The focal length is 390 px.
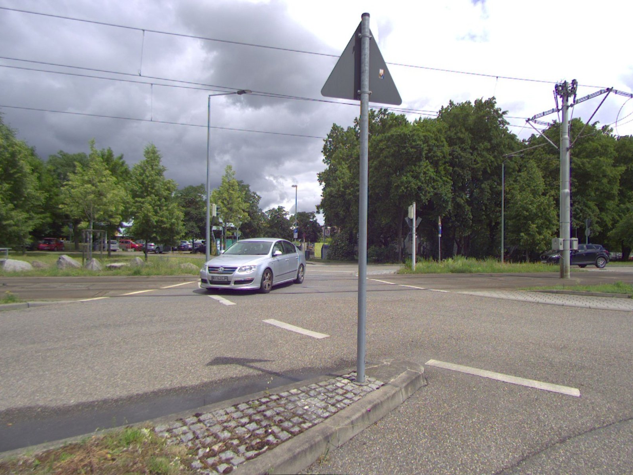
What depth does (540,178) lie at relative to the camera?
3648cm

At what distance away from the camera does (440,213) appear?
38.1 metres

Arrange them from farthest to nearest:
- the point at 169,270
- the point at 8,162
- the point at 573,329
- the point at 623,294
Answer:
the point at 8,162, the point at 169,270, the point at 623,294, the point at 573,329

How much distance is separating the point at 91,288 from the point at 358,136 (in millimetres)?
9579

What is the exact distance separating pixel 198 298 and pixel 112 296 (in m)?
2.08

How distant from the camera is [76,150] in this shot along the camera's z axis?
45.3m

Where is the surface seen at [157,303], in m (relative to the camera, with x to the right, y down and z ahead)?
(-3.27, 1.30, 7.96)

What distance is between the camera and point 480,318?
726 cm

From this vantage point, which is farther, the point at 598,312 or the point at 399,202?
the point at 399,202

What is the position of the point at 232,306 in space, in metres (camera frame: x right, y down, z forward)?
(-1.70, 1.35, 7.86)

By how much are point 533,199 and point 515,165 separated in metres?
6.11

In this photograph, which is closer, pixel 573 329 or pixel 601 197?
pixel 573 329

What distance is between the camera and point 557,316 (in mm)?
7663

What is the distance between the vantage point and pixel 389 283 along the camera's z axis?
478 inches

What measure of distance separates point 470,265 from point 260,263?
43.5 ft

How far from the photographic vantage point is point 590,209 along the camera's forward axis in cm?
3900

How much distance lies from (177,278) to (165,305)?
544cm

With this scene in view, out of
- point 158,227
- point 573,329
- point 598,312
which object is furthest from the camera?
point 158,227

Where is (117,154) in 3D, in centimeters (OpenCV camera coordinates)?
(-1778, -711, 3457)

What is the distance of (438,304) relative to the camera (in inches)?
338

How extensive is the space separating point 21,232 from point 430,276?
23294 millimetres

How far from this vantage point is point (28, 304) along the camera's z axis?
7.35 m
